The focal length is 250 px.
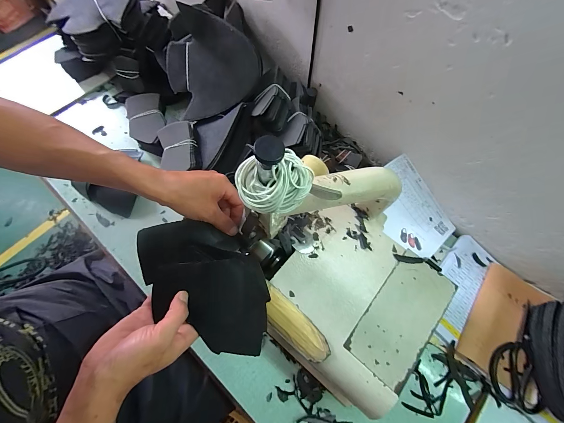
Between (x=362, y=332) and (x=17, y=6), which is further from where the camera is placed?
(x=17, y=6)

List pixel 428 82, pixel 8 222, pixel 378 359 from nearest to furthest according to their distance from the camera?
1. pixel 378 359
2. pixel 428 82
3. pixel 8 222

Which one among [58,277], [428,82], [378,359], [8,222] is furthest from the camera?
[8,222]

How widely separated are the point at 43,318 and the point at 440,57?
2.232ft

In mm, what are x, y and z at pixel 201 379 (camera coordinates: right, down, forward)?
(-147, 304, 448)

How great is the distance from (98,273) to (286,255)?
38.7cm

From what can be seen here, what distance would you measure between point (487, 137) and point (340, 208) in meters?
0.243

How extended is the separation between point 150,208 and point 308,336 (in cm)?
40.8

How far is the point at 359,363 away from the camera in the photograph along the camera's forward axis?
0.328 meters

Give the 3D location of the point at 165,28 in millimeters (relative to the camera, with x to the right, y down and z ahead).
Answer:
(-244, -386, 520)

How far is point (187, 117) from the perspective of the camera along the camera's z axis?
1.716 ft

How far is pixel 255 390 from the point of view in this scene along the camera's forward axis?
0.426 metres

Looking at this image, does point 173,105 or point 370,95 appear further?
point 173,105

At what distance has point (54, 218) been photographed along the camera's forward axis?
1.201 metres

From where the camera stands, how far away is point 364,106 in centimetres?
49.5

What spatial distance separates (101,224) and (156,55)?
0.380 meters

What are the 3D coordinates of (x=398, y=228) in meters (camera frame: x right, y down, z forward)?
(0.249, 0.036, 0.529)

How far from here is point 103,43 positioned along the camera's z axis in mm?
551

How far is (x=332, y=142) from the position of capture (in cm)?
58.0

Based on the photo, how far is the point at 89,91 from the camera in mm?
617

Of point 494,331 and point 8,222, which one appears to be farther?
point 8,222

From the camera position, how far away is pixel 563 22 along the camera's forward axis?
0.823 ft

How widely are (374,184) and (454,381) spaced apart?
0.423 meters
